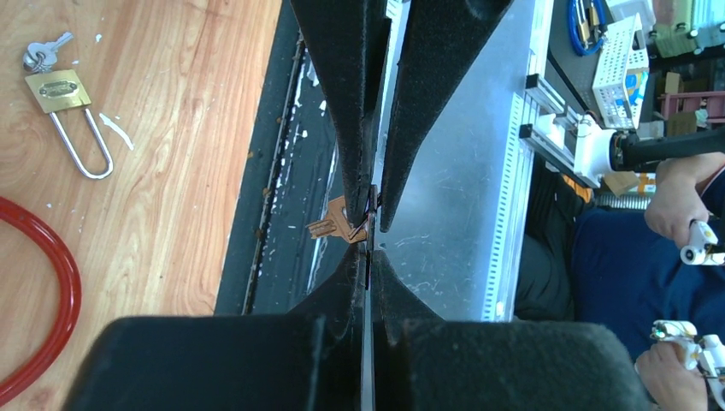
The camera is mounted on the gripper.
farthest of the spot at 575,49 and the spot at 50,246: the spot at 575,49
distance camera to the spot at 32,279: 26.5 cm
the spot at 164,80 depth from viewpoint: 31.7 cm
